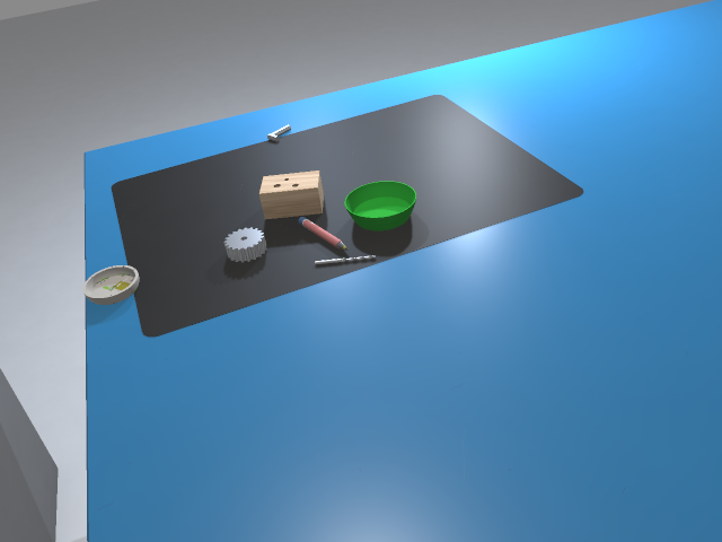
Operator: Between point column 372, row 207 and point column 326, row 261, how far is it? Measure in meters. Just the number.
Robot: 0.110
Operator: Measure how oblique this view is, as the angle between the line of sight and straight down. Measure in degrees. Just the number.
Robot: 55
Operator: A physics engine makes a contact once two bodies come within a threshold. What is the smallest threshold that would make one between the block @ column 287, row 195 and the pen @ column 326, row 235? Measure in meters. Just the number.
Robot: 0.015
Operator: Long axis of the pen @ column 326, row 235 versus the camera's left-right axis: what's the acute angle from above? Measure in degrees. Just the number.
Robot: 52
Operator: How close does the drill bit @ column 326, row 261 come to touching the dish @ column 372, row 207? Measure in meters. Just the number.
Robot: 0.045
